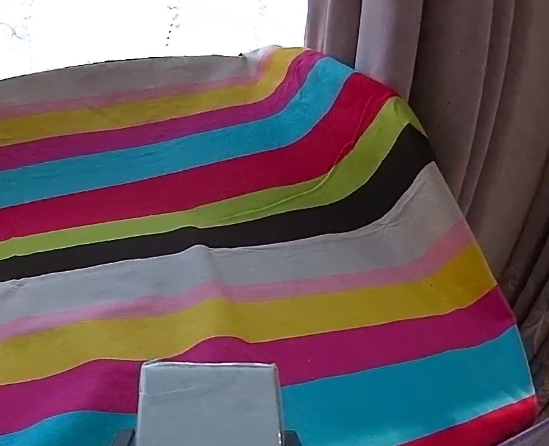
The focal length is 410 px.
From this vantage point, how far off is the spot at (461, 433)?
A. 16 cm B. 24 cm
B
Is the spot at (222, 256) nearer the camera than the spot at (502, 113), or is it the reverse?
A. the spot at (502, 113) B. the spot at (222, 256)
B
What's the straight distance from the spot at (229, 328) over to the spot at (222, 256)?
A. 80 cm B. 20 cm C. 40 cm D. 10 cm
D
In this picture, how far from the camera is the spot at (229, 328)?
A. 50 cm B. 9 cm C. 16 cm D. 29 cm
D
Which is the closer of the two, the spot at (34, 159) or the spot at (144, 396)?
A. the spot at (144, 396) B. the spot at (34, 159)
A
